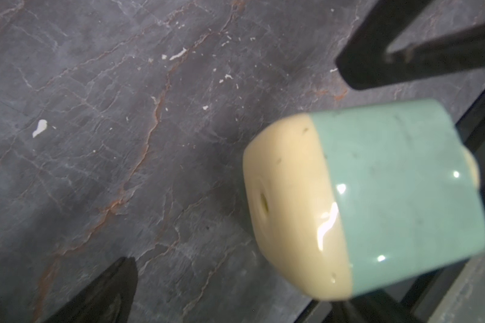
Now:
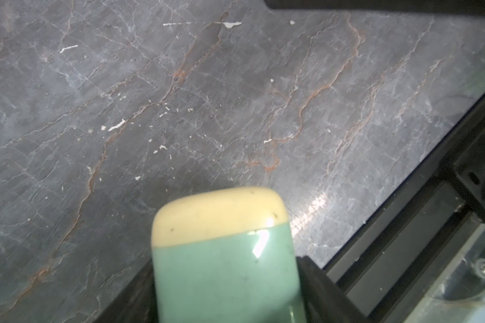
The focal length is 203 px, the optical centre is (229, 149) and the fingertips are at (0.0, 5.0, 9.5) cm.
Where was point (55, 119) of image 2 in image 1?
[111, 47]
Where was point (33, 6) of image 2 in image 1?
out of view
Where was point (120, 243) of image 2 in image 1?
[194, 173]
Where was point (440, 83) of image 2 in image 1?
out of view
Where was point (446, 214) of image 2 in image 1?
out of view
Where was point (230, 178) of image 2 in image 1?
[299, 107]
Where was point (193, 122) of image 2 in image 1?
[256, 51]
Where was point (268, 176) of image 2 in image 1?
[337, 104]
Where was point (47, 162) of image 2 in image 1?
[108, 92]
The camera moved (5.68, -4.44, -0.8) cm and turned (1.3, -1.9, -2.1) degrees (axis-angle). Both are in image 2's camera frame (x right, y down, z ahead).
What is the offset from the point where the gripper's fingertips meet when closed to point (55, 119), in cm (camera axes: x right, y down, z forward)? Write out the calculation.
Same point in image 1: (111, 47)
Lens distortion: small
Corrected for the turn = (111, 47) rotated by (-1.3, 1.9, 2.1) degrees = (125, 50)
Shift in x = 125 - 55 = 70 px
Pixels from centre = 125 - 229 = -104 px
Depth = (focal length * move right - pixels from centre * move ahead) / shift = (203 * 5.68 - (-104) * (-0.8)) / 70 = (1153.04 - 83.2) / 70 = 1069.84 / 70 = 15.3 cm
Right of the camera: about -13.1 cm
Down from the camera: about -2.1 cm
From the fingertips = (right, down, depth) - fingertips = (-13.1, -2.1, 15.3) - (0.0, 5.0, 9.5) = (-13.1, -7.1, 5.8) cm
Would the fingertips close on that exact spot? no
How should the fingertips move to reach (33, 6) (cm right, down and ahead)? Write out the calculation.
Same point in image 1: out of view, so can't triangulate
Depth by eye: about 16.7 cm
Right of the camera: about -16.1 cm
Down from the camera: about -11.1 cm
From the fingertips = (right, down, depth) - fingertips = (-16.1, -11.1, 16.7) - (0.0, 5.0, 9.5) = (-16.1, -16.1, 7.2) cm
Would the fingertips close on that exact spot? no
